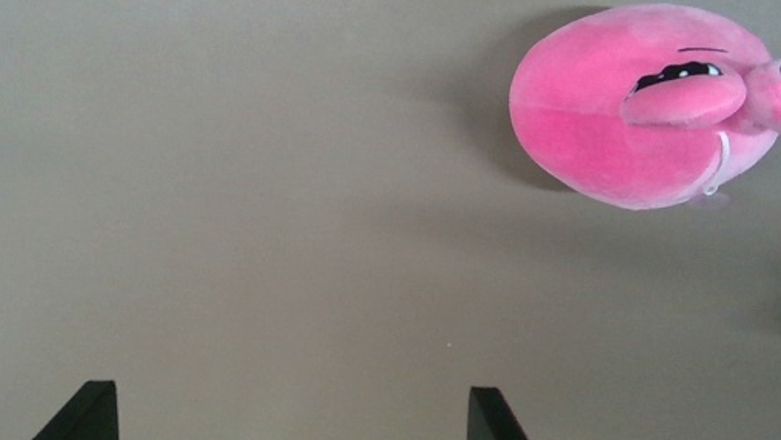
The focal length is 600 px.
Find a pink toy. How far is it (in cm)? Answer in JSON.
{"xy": [644, 103], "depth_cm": 34.8}
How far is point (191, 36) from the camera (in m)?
0.543
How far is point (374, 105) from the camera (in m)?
0.542
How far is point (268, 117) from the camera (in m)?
0.557
